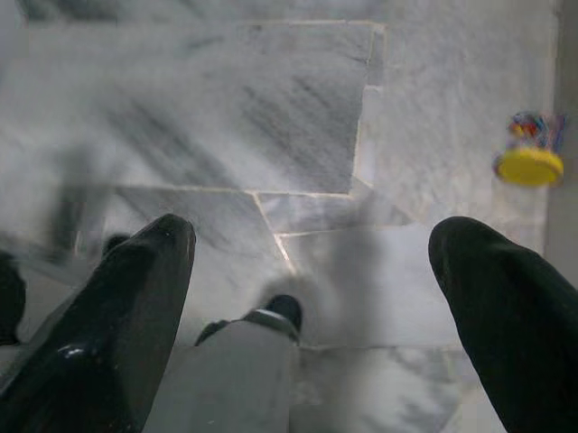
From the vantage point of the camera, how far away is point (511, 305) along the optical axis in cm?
6.8

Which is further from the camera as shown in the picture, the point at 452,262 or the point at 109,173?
the point at 109,173

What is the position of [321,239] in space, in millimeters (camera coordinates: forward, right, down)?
(633, 54, 49)

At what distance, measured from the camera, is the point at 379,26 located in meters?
0.66

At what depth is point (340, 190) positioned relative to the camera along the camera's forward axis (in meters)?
0.64

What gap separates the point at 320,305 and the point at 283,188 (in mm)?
209

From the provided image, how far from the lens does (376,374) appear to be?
1.990 feet

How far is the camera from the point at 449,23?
0.65m

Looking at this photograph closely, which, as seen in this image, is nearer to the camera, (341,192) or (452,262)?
(452,262)

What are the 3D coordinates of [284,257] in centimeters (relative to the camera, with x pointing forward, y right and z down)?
(63.5, -0.8, 8.0)

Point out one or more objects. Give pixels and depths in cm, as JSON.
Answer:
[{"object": "yellow toy", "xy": [528, 161], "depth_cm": 54.5}]

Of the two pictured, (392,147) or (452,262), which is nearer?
(452,262)

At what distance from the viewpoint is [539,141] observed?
606mm

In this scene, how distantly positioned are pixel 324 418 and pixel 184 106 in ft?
1.95

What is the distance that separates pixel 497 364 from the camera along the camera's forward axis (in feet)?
0.24

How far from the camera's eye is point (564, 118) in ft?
1.91

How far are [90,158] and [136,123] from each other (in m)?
0.11

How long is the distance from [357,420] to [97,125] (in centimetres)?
69.6
